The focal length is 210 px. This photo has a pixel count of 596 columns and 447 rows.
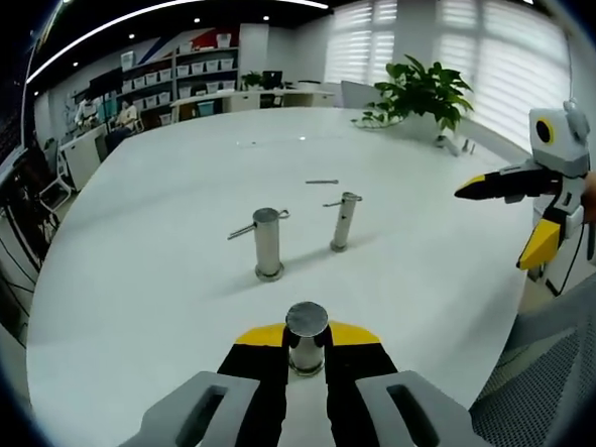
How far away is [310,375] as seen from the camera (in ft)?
0.40

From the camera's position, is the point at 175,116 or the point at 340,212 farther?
the point at 175,116

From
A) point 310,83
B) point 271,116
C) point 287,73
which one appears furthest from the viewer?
point 287,73

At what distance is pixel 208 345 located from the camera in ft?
0.44

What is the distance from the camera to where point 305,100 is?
9.548 ft

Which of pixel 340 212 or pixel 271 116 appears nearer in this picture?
pixel 340 212

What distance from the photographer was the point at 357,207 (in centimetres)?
28.8

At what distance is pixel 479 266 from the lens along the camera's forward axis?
0.665 ft

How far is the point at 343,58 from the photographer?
289.5cm

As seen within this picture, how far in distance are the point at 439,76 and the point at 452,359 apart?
3.036 ft

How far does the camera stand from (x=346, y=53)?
9.203ft

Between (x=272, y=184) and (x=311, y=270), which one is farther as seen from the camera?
(x=272, y=184)

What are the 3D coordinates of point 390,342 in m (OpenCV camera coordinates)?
(0.074, 0.095, 0.140)

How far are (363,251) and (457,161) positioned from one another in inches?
25.94

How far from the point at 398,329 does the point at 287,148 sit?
422 mm

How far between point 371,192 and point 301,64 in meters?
5.22

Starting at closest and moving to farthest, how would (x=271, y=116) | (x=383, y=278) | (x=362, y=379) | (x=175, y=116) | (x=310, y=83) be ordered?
1. (x=362, y=379)
2. (x=383, y=278)
3. (x=271, y=116)
4. (x=175, y=116)
5. (x=310, y=83)

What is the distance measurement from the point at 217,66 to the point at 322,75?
7.833 ft

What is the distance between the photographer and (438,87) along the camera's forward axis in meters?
0.55

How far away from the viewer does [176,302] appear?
15.9 cm

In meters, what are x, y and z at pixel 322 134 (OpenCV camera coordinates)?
(0.070, -0.261, 0.588)

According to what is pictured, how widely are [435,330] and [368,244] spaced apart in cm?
12.0

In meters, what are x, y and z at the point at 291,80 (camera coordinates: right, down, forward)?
(-0.173, -3.616, 4.516)
